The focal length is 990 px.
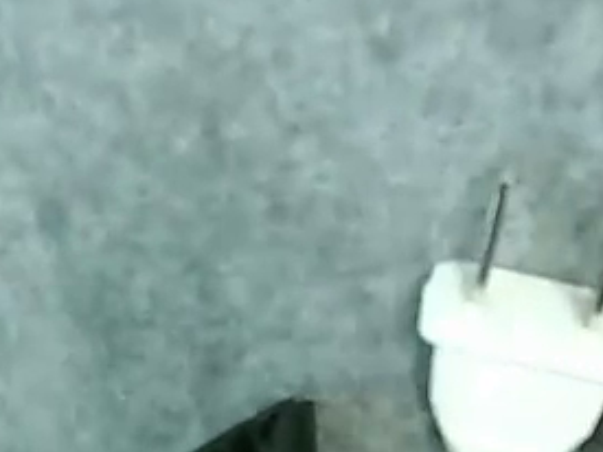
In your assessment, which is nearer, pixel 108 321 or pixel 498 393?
pixel 498 393

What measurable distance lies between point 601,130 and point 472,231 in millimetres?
18

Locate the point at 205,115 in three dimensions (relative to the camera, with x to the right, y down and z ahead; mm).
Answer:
(-11, -13, 115)

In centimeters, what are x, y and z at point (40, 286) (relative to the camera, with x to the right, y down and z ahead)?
(-3.3, 0.8, 13.0)

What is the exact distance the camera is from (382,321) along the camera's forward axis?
0.12 m

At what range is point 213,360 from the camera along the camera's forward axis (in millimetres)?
125

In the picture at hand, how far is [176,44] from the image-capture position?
4.46 inches

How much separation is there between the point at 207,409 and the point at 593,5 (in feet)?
0.23

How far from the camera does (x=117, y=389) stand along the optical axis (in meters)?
0.13

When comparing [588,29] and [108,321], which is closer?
[588,29]

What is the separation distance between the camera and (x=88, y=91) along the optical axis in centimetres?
11.9

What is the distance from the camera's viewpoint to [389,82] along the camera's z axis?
0.352ft

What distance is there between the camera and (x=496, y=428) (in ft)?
0.34

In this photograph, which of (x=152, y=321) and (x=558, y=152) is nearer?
(x=558, y=152)

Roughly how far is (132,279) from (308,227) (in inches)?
0.97

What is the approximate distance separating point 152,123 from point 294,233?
0.068ft

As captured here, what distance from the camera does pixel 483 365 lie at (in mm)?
105

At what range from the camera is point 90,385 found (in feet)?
0.44

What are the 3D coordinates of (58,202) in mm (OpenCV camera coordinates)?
(-30, -3, 125)
